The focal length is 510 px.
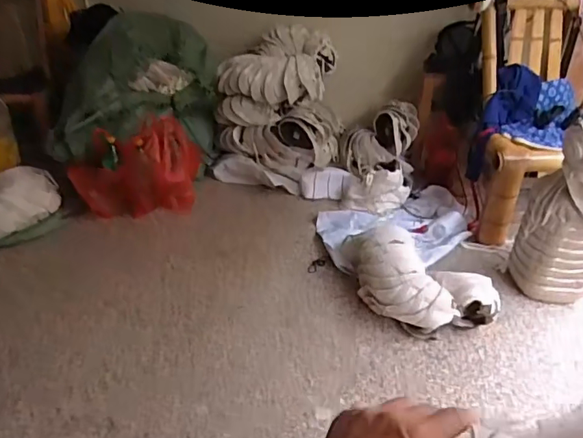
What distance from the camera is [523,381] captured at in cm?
112.0

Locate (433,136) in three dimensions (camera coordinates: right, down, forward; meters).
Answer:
(0.519, -0.303, 1.862)

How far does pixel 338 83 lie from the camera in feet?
7.08

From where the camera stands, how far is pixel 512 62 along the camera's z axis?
1688mm

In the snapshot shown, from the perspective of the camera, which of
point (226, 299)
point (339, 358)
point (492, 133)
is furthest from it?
point (492, 133)

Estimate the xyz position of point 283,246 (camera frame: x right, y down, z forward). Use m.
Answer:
(-0.025, 0.084, 1.550)

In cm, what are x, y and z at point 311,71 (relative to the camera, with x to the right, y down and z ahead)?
(7.5, -53.6, 185.5)

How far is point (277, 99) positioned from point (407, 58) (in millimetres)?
709

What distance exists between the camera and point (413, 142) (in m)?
1.91

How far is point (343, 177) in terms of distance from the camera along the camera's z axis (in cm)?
182.3

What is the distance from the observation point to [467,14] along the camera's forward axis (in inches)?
80.93

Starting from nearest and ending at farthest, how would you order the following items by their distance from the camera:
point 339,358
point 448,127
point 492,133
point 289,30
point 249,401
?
1. point 249,401
2. point 339,358
3. point 492,133
4. point 448,127
5. point 289,30

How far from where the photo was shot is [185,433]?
0.97 metres

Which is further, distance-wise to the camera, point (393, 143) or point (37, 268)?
point (393, 143)

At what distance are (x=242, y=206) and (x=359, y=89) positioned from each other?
0.82 meters

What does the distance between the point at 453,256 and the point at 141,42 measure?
1.29 metres

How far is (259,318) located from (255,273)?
0.19m

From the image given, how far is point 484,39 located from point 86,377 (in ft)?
4.87

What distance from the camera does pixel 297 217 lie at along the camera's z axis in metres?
1.70

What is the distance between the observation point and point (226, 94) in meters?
1.84

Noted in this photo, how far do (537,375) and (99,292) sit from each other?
1.06 m

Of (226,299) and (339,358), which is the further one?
(226,299)

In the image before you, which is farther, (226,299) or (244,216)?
(244,216)
